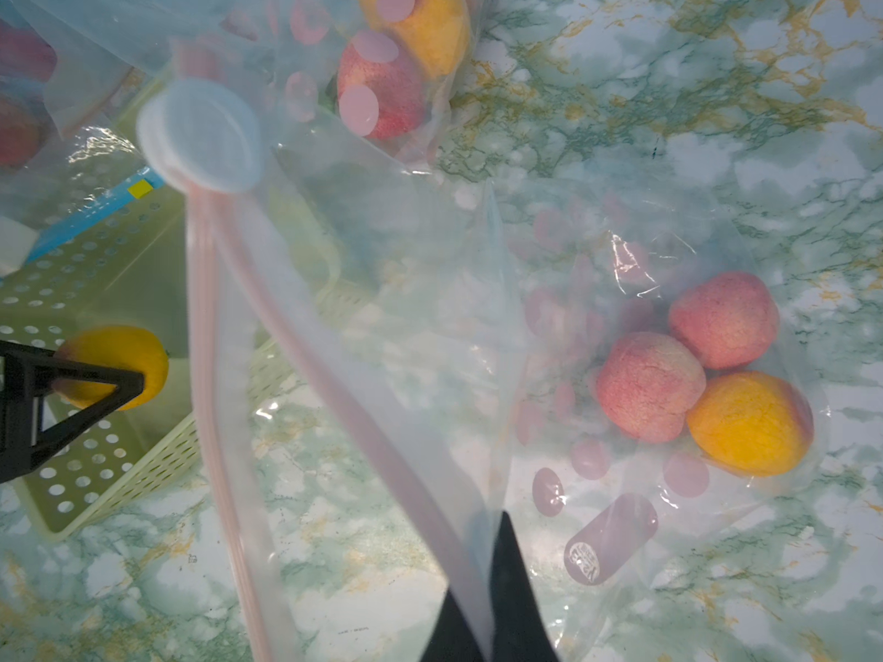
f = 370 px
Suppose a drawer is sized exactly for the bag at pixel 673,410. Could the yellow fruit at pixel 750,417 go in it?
yes
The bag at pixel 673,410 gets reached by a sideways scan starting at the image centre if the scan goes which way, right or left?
right
